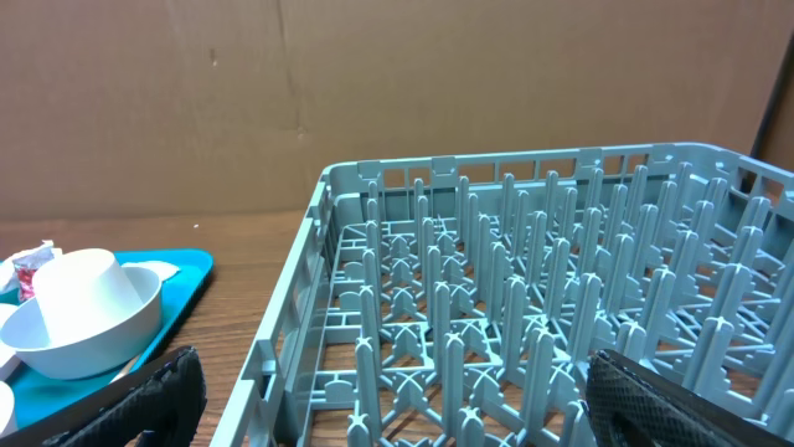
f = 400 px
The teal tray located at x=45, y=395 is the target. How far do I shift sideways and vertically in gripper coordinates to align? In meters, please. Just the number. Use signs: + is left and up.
0.285, -0.193
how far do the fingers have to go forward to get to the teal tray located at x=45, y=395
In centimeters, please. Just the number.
16.3
